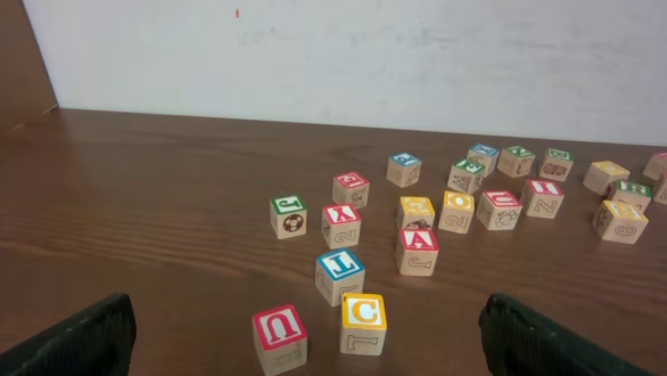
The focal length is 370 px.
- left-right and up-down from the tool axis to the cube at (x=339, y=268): 1.1 inches right; 4.7 inches down
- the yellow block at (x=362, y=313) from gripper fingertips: 7.0 inches
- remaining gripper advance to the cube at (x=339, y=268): 6.5 inches
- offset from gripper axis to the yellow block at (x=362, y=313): 1.6 inches right; 4.9 inches down
